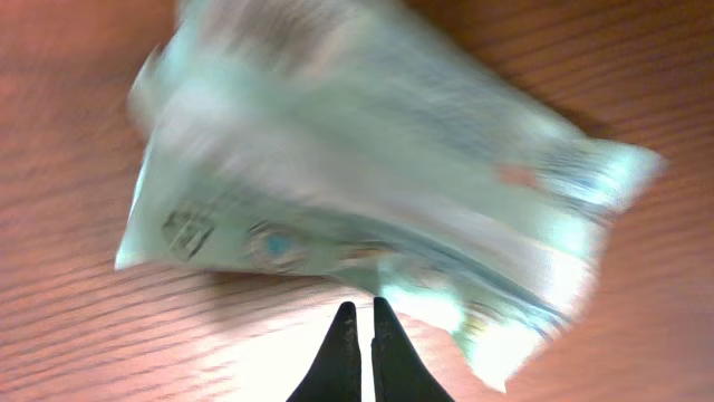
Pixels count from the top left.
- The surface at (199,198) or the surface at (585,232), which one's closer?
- The surface at (199,198) is closest.
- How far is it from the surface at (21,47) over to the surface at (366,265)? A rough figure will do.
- It's about 11 centimetres.
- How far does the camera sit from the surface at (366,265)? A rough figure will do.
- The surface at (366,265) sits about 11 centimetres away.
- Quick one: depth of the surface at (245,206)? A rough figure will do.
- I'd say 10 centimetres.
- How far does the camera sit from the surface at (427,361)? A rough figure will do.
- That's 12 centimetres.
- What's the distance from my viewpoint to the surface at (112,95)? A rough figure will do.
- Looks like 10 centimetres.
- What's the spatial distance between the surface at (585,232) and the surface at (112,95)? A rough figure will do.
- Estimated: 15 centimetres.
